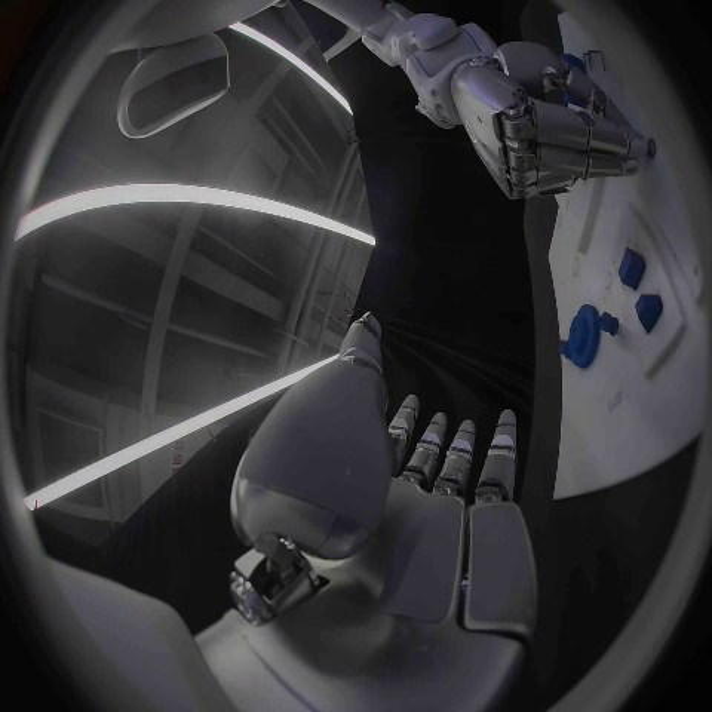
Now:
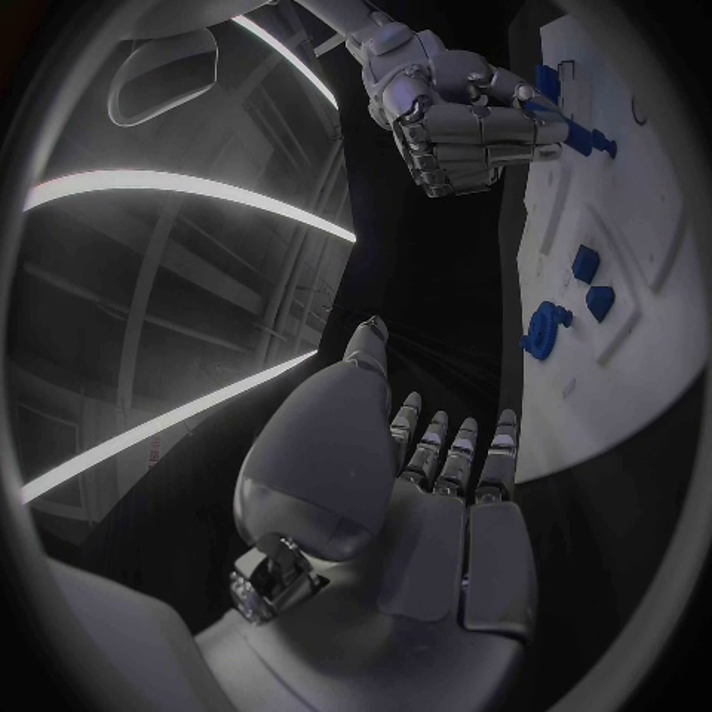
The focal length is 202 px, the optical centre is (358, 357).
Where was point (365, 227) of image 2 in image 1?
[384, 230]
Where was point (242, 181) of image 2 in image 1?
[259, 190]
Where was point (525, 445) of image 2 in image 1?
[566, 459]
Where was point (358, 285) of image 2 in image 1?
[379, 288]
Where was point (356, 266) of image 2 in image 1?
[376, 269]
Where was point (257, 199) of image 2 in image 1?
[275, 207]
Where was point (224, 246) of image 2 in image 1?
[244, 255]
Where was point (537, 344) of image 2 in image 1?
[579, 351]
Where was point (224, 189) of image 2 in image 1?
[242, 198]
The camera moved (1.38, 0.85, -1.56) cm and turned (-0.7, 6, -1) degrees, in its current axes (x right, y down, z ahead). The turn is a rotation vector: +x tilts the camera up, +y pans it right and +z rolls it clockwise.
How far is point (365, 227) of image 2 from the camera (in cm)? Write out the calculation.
Match in image 1: (384, 230)
Lens distortion: too large to triangulate
Depth ≈ 177.4 cm
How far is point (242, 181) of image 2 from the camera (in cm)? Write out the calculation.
Match in image 1: (259, 190)
Lens distortion: too large to triangulate
Depth ≈ 189.7 cm
